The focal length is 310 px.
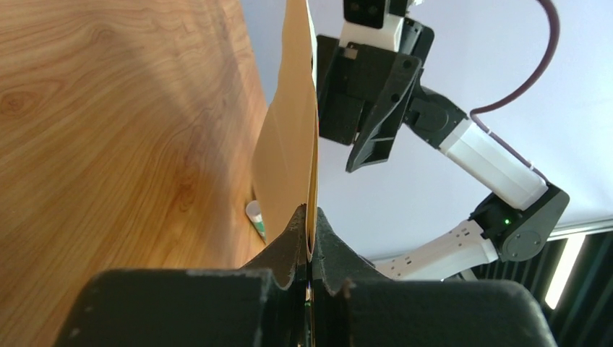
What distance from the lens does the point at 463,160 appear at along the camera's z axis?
426mm

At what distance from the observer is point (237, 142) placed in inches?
13.07

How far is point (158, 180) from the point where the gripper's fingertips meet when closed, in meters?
0.082

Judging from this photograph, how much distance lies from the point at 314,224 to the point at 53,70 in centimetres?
10.6

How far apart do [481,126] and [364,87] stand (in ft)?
0.668

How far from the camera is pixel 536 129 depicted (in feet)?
2.315

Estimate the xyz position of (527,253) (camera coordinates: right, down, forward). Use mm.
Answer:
(330, 118, 474)

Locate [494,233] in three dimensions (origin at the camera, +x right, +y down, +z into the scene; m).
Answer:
(0.279, 0.088, 0.477)

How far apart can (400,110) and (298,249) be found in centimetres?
24.3

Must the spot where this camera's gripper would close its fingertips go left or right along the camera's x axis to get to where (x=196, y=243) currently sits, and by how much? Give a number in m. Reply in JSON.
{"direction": "left", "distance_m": 0.070}

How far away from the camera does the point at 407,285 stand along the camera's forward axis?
34 millimetres

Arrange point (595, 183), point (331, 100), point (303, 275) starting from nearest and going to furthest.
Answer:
point (303, 275) < point (331, 100) < point (595, 183)

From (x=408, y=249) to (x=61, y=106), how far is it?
3.102ft

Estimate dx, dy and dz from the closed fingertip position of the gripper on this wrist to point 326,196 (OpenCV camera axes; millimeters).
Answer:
(39, 34, 674)

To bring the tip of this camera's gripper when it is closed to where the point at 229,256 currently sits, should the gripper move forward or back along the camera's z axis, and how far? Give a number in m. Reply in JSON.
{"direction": "forward", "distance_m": 0.098}

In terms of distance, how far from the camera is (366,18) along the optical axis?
29.5 centimetres

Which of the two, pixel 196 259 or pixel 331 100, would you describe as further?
pixel 331 100

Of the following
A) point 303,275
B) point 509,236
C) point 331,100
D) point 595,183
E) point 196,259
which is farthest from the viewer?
point 595,183

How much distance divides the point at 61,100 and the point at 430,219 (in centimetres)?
87.8

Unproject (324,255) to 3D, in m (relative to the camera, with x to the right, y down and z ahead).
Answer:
(0.004, 0.022, 0.086)

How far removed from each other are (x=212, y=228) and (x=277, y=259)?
0.504 ft

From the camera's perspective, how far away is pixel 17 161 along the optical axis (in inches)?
3.52

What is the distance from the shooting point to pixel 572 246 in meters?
2.447

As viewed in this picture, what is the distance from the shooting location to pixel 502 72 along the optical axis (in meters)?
0.657

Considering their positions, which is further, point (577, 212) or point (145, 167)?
point (577, 212)

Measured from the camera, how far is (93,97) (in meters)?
0.125

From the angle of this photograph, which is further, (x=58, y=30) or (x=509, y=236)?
(x=509, y=236)
